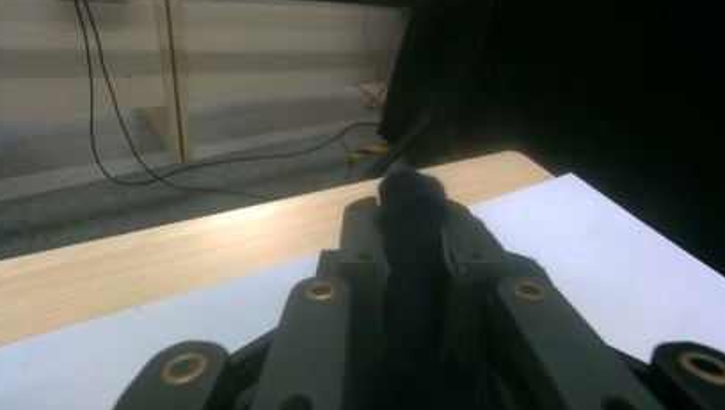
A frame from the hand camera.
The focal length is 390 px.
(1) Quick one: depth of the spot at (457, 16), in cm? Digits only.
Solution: 130
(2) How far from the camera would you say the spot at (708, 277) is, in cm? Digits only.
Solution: 46
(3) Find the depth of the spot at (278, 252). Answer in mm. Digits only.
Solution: 381
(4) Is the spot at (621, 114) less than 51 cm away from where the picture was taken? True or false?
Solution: False
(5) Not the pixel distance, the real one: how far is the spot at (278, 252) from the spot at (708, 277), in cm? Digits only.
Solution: 52
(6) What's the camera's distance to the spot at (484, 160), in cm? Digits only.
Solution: 62
